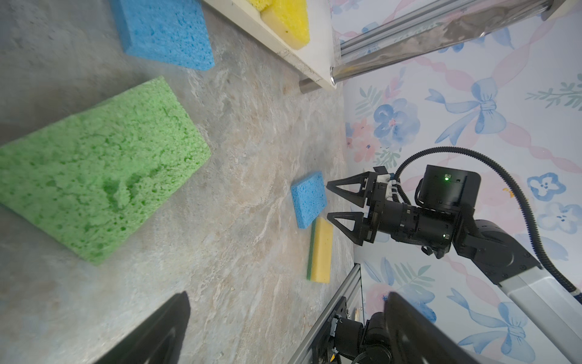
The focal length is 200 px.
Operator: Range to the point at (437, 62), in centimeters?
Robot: Approximately 60.9 centimeters.
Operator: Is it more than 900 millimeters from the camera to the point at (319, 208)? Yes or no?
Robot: No.
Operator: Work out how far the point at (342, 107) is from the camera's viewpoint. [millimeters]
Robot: Approximately 663 millimeters.
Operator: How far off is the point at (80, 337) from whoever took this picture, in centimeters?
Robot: Approximately 12.8 centimeters.
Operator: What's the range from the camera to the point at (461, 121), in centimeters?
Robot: Approximately 58.1 centimeters.
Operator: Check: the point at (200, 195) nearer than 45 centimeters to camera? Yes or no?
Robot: Yes.
